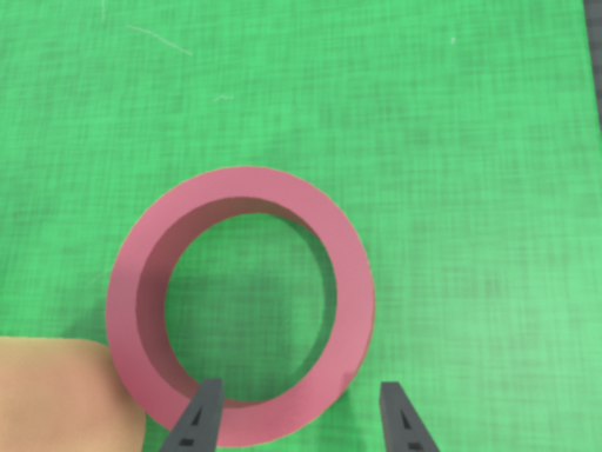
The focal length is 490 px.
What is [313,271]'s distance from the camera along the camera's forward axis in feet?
0.648

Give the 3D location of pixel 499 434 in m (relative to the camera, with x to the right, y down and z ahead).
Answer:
(0.070, 0.073, 0.171)

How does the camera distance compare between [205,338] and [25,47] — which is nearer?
[205,338]

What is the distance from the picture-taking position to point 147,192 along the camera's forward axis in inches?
8.67

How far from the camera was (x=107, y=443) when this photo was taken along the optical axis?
6.65 inches

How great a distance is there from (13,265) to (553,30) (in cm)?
25.8

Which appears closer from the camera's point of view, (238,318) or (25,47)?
(238,318)

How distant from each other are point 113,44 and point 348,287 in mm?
174

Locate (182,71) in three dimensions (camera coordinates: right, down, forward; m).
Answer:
(-0.056, -0.074, 0.233)

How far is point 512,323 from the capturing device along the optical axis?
0.588ft

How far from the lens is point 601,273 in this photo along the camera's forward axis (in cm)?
17.8

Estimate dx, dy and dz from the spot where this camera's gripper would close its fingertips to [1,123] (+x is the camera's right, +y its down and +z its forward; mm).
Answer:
(-150, -93, 121)

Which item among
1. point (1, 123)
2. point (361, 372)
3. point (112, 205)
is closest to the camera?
point (361, 372)

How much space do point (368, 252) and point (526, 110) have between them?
8.6cm

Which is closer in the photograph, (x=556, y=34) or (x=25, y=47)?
(x=556, y=34)

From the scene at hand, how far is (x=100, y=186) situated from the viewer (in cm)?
22.5

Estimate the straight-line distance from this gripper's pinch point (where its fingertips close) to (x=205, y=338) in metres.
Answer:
0.085

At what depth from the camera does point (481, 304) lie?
0.183 meters

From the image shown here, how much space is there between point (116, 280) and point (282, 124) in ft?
0.313

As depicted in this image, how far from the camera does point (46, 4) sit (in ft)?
0.849

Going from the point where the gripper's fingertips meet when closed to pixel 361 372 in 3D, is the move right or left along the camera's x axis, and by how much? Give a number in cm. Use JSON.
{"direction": "right", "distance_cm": 2.3}

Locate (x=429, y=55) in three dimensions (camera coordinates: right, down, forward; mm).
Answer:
(56, -73, 211)

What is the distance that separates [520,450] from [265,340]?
3.90 inches

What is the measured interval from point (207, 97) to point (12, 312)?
131 millimetres

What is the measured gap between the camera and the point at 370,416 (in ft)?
0.591

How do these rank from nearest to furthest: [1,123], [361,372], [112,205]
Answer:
1. [361,372]
2. [112,205]
3. [1,123]
